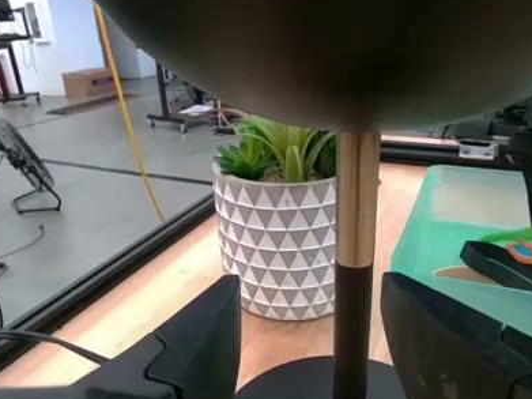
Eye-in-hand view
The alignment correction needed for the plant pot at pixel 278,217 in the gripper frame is 3 millimetres left and 69 millimetres down.
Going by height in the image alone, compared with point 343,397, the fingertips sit higher.
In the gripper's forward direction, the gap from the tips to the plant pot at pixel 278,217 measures 228 millimetres.
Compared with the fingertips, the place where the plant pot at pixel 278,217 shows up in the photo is higher.
